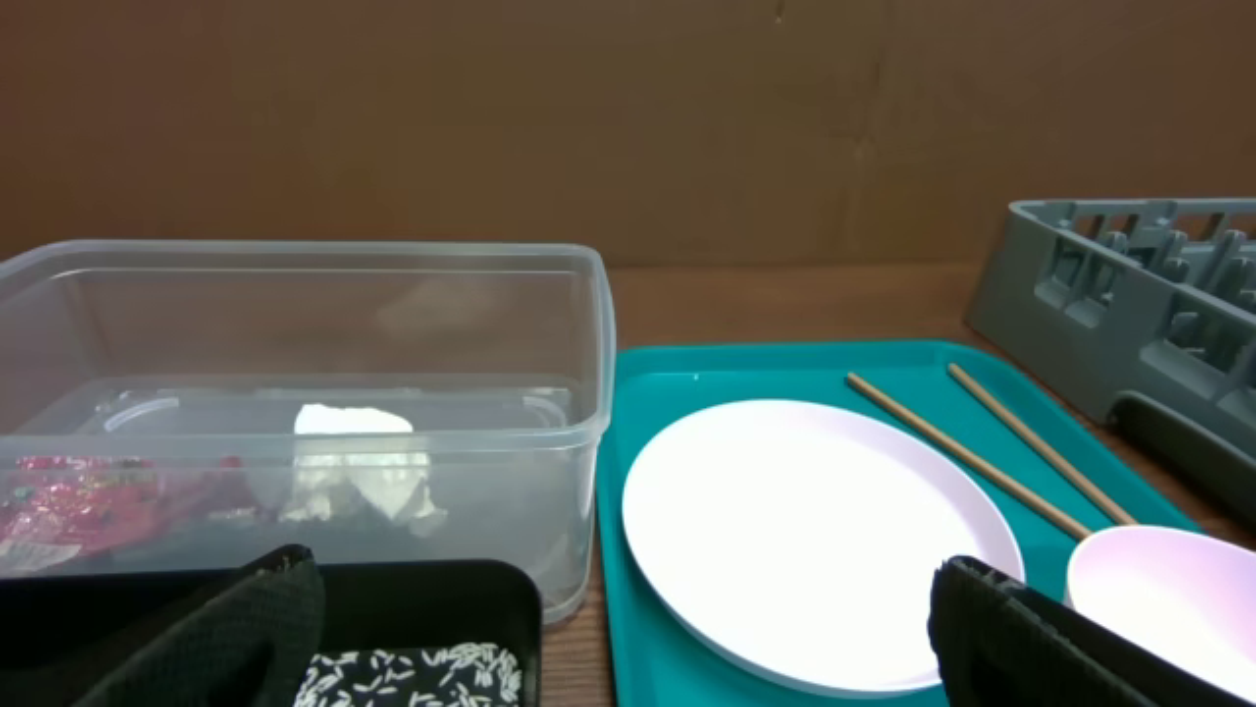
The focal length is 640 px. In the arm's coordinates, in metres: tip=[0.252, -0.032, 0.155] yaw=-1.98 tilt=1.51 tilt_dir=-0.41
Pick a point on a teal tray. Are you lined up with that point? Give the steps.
Teal tray: pixel (674, 381)
Where the gripper would land if lowered vertically: below the picture
Offset right in the picture: about 0.038 m
Offset up in the picture: about 0.307 m
Picture right, in the arm's axes = (cos(yaw), sin(yaw)) = (cos(-1.98), sin(-1.98)) = (-0.398, -0.917)
Picture up, in the arm's axes = (-sin(yaw), cos(yaw)) = (0.917, -0.398)
Move = offset right * picture right + offset up * picture up = 0.038 * (-0.398, -0.917) + 0.307 * (0.917, -0.398) = (0.266, -0.157) m
Goal = tip + move = (0.252, -0.032) + (0.266, -0.157) = (0.518, -0.189) m
Distance to move = sqrt(0.266^2 + (-0.157)^2) = 0.309 m
Lined up (within 0.02 m)? 0.309 >= 0.02, so no
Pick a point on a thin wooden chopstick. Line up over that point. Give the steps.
Thin wooden chopstick: pixel (1056, 517)
Where the gripper would land if lowered vertically: below the picture
Offset right in the picture: about 0.235 m
Offset up in the picture: about 0.182 m
Picture right, in the arm's axes = (cos(yaw), sin(yaw)) = (cos(-1.98), sin(-1.98)) = (-0.398, -0.917)
Picture up, in the arm's axes = (-sin(yaw), cos(yaw)) = (0.917, -0.398)
Move = offset right * picture right + offset up * picture up = 0.235 * (-0.398, -0.917) + 0.182 * (0.917, -0.398) = (0.073, -0.288) m
Goal = tip + move = (0.252, -0.032) + (0.073, -0.288) = (0.325, -0.320) m
Distance to move = sqrt(0.073^2 + (-0.288)^2) = 0.297 m
Already lined up (within 0.02 m)? 0.297 >= 0.02, so no
